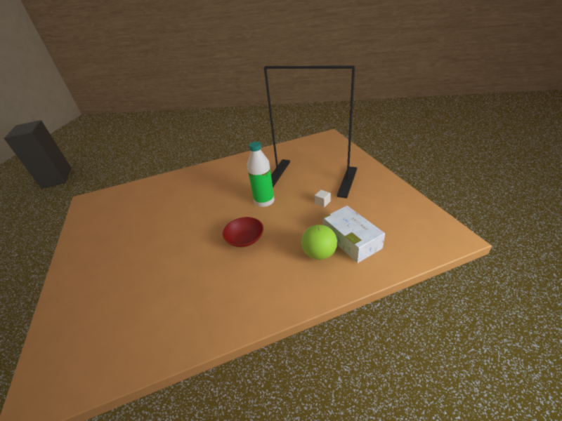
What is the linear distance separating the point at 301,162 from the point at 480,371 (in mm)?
975

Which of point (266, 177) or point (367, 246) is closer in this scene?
point (367, 246)

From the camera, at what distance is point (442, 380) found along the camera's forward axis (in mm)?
1037

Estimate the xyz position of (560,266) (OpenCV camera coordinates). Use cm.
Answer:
(127.4, 25.5, 134.9)

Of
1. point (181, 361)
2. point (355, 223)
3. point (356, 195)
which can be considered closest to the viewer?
point (181, 361)

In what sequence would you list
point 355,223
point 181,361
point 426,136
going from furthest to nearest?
1. point 426,136
2. point 355,223
3. point 181,361

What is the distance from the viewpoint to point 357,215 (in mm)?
718

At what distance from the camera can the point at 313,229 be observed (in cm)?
65.9

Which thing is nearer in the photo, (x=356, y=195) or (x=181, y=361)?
(x=181, y=361)

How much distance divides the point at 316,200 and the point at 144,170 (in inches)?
80.38

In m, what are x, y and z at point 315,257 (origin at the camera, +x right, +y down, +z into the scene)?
(0.077, 0.105, 0.657)

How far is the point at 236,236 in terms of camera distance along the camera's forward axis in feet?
2.52

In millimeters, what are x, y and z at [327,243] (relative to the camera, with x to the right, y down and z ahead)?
(101, 71, 640)

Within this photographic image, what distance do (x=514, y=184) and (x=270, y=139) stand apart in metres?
1.81

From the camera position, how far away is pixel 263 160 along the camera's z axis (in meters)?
0.78

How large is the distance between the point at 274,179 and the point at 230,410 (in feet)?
2.67

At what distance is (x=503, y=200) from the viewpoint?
1.73 meters

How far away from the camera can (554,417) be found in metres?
0.93

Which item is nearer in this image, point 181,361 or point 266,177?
point 181,361

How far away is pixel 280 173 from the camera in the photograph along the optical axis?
0.97 m

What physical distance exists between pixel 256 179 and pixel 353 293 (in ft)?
1.27

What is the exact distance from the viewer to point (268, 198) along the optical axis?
2.782 ft

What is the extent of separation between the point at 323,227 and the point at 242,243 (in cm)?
21.6
